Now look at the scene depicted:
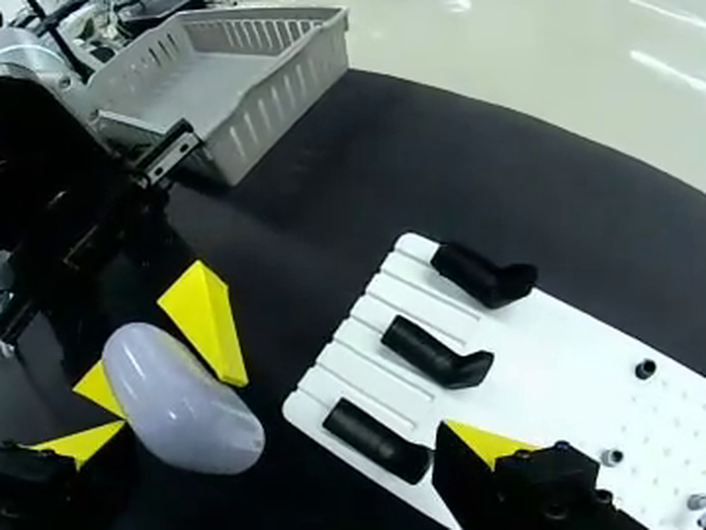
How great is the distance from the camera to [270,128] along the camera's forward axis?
38.6cm

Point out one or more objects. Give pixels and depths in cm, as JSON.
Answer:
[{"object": "case", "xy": [182, 399], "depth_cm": 9.3}]

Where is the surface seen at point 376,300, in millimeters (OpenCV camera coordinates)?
(16, 24, 281)

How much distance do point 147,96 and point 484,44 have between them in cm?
179.9

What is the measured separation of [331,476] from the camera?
0.23m

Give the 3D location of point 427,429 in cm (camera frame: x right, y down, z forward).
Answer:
(4.6, 9.6, 22.9)

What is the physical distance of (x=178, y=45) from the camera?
55.4 cm

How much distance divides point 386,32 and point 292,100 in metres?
1.96

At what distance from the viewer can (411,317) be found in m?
0.27

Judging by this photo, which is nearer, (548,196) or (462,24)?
(548,196)

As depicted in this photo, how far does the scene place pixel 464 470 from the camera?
0.294ft

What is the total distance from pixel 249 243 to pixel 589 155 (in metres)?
0.31

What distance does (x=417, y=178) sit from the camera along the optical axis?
34.0cm

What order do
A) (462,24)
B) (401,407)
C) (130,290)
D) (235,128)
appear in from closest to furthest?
(130,290) < (401,407) < (235,128) < (462,24)

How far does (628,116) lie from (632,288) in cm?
162.9

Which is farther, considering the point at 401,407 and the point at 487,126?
the point at 487,126

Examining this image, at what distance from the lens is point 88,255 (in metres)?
0.15

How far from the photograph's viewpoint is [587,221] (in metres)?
0.29
